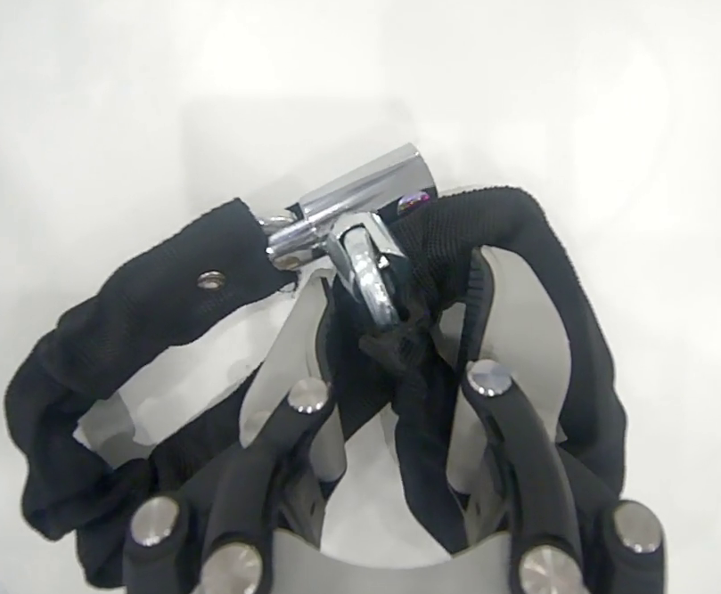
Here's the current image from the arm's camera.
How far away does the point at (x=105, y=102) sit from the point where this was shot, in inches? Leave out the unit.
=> 4.8
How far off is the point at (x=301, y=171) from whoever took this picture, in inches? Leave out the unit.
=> 5.0
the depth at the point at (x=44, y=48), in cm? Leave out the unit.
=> 11.9
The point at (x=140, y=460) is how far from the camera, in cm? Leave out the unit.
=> 13.3
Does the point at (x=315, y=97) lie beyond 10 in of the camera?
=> no
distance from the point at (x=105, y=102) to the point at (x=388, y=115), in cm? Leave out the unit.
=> 8.2
